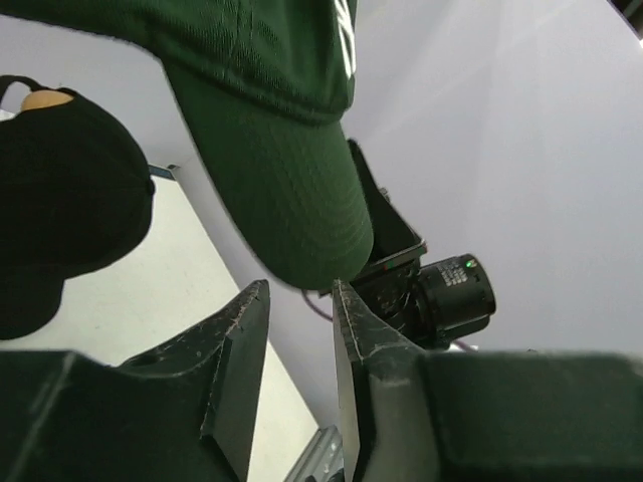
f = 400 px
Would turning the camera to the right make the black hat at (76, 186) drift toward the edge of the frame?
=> Yes
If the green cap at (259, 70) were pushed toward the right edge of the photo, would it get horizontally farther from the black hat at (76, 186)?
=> Yes
